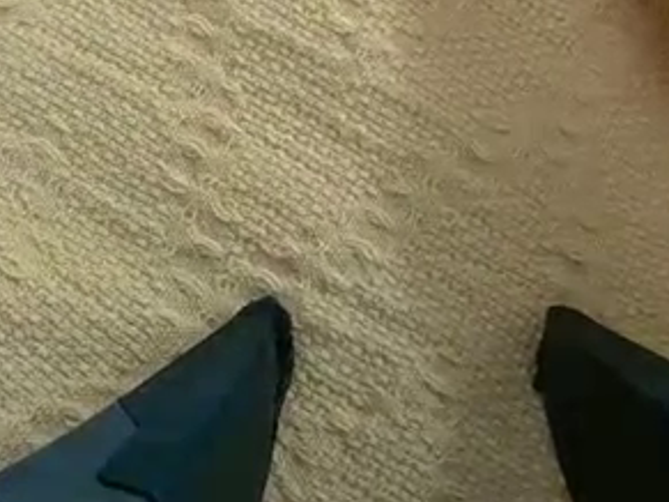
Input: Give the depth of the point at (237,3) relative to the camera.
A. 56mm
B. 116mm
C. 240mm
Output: B.
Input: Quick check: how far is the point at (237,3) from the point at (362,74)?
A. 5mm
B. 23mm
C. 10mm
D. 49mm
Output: B.
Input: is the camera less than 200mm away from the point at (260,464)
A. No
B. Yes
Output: B.
